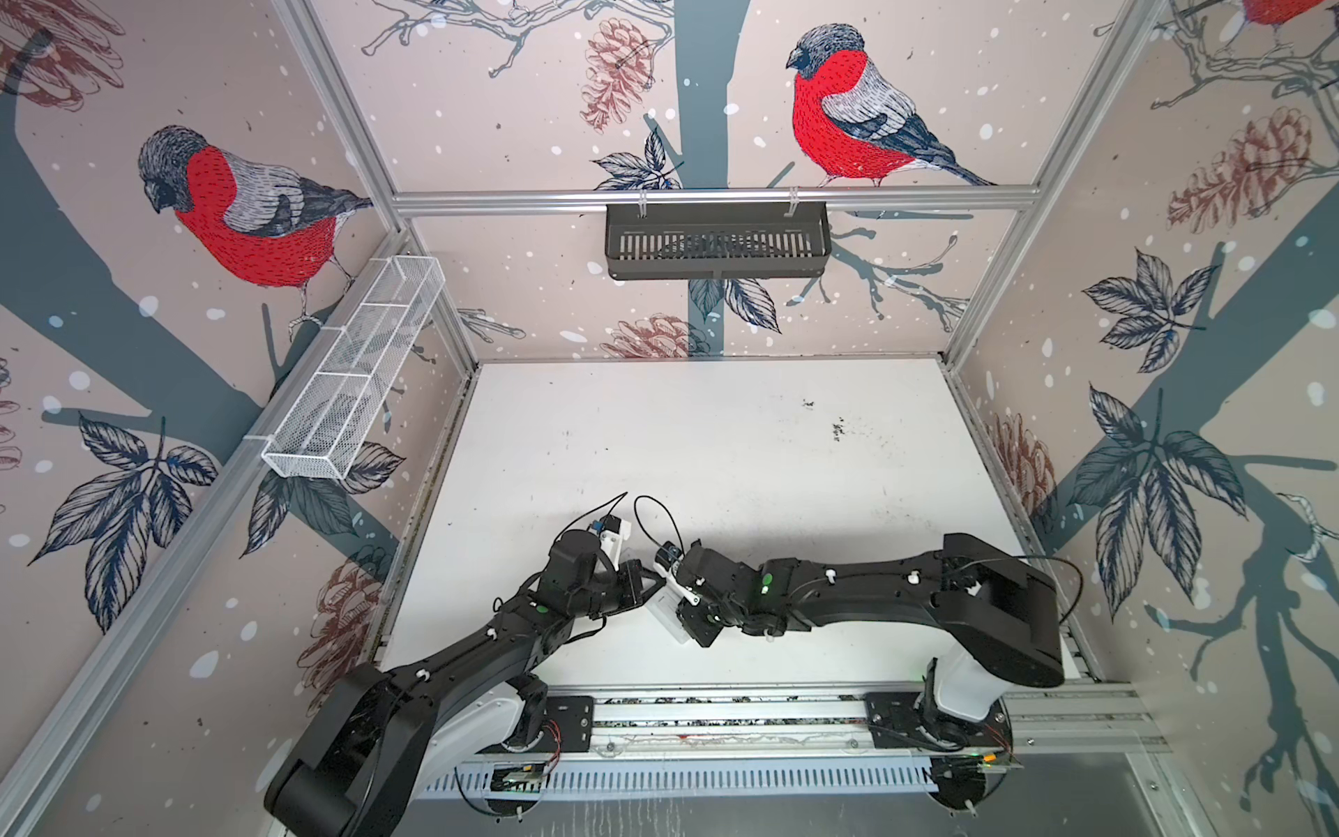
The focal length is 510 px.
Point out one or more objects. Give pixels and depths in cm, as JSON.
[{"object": "white wire mesh basket", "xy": [323, 427], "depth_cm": 72.9}]
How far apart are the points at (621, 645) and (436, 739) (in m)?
0.364
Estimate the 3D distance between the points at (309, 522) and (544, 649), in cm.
44.0
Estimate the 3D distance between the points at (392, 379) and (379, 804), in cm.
57.4
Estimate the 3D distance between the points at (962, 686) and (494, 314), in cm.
112.4
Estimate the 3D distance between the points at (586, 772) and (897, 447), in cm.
81.5
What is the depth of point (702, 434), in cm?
110.8
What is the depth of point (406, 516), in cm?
103.5
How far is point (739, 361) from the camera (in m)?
1.284
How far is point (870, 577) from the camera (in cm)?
52.8
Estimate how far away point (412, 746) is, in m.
0.422
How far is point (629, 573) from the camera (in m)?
0.753
